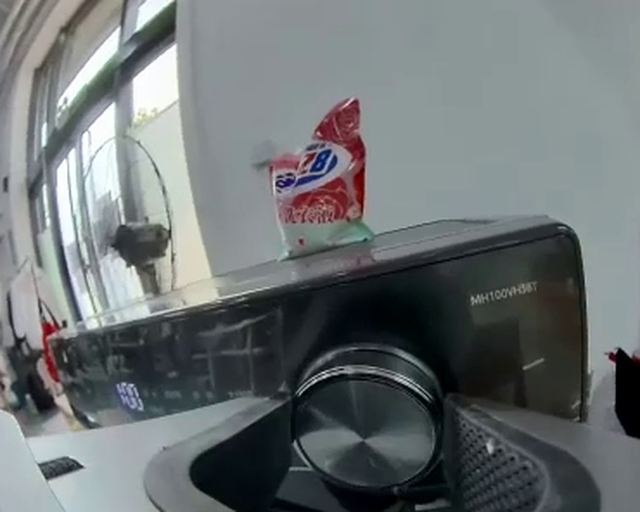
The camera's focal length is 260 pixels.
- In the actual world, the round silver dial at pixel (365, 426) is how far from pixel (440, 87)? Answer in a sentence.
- The vector from the round silver dial at pixel (365, 426) to pixel (440, 87) has a length of 37.3 inches.
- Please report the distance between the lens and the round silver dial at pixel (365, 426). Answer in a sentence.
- From where the picture was taken, the round silver dial at pixel (365, 426) is about 3.4 inches away.
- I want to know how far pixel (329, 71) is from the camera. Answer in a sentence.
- From the lens, pixel (329, 71) is about 32.6 inches away.
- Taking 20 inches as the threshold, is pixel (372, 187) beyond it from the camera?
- Yes.
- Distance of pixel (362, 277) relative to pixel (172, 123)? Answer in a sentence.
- Measured point to point, pixel (172, 123) and pixel (362, 277) are 76.1 inches apart.
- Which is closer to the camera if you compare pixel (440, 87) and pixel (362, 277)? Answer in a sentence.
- Checking pixel (440, 87) against pixel (362, 277), the one with less depth is pixel (362, 277).
